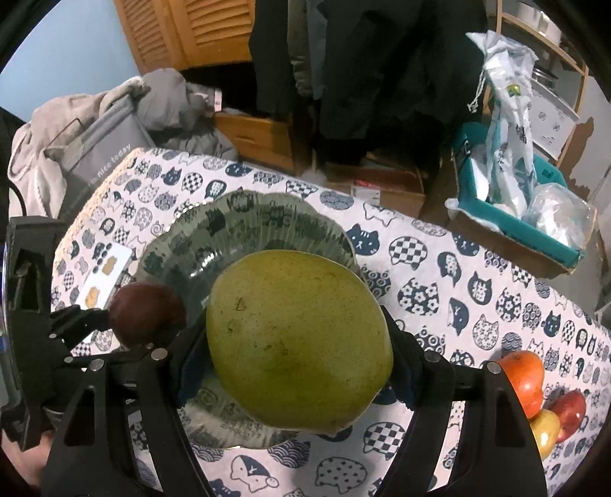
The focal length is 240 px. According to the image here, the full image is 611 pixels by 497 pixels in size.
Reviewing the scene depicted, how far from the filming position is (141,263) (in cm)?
22.9

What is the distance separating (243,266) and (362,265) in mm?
173

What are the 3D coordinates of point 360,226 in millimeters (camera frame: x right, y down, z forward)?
(70, -23, 248)

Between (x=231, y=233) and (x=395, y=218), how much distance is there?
0.624ft

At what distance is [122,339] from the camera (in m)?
0.140

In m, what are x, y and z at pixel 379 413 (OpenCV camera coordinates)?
(0.069, 0.135, 0.148)

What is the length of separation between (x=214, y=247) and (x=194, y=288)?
2.16 inches

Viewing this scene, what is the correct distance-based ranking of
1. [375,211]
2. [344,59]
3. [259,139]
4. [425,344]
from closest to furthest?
1. [425,344]
2. [375,211]
3. [344,59]
4. [259,139]

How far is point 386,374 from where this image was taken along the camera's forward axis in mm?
67

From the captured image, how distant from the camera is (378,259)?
0.748 ft

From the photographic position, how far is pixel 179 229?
267 mm

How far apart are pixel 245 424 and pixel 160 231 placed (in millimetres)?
273

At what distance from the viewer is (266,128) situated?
2.205 feet

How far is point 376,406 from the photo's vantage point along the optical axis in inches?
5.97

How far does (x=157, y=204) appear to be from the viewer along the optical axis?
317 mm

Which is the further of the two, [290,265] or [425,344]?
[425,344]

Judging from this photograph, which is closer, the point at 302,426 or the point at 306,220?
the point at 302,426
